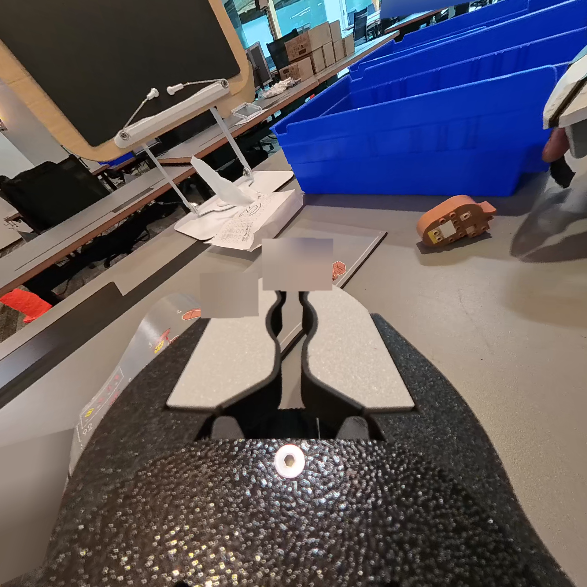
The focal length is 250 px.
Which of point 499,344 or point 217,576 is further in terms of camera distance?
point 499,344

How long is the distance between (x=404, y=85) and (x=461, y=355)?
0.425m

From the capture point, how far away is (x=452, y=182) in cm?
25.7

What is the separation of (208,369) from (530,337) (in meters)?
0.189

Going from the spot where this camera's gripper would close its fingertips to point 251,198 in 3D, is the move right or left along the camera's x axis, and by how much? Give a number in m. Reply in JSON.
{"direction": "left", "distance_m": 0.069}

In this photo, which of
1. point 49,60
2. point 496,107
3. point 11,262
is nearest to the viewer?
point 496,107

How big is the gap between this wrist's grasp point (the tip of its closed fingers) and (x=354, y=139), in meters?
0.224

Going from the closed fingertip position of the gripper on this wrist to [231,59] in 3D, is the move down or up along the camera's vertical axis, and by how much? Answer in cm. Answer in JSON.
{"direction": "up", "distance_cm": 39.8}

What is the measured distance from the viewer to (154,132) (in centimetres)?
39.8

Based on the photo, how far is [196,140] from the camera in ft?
6.006

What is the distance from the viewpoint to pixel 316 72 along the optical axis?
215.6 centimetres

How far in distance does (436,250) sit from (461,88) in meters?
0.126

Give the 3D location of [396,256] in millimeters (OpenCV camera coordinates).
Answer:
(99, -36, 237)

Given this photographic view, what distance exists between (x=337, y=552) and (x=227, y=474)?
0.87 inches

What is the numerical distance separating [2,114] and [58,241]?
6519 millimetres

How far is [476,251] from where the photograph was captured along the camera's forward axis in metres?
0.209

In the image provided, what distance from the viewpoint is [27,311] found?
236.0 cm

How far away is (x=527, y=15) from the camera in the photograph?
0.273 m

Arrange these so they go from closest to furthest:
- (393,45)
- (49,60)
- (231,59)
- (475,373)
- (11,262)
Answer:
(475,373) < (49,60) < (231,59) < (393,45) < (11,262)

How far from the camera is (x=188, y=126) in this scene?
6.702 feet

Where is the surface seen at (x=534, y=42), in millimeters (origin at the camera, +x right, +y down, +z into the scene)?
(274, -286, 281)

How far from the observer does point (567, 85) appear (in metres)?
0.141

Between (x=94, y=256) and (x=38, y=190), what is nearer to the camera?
(x=94, y=256)

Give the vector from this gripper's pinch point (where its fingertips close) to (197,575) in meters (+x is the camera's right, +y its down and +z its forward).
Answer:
(-0.013, 0.052, -0.107)

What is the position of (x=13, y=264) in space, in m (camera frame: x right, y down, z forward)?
(-1.545, -0.161, 1.359)

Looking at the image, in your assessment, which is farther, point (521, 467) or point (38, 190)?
point (38, 190)

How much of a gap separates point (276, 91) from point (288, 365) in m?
2.498
